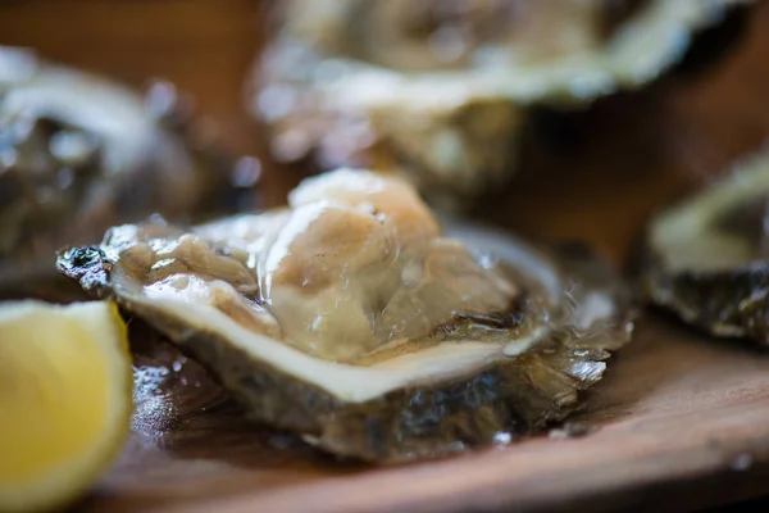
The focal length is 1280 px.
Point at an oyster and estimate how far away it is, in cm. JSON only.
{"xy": [369, 316], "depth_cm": 19.2}
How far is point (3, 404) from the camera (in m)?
0.162
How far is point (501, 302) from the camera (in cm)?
20.5
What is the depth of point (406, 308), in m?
0.196
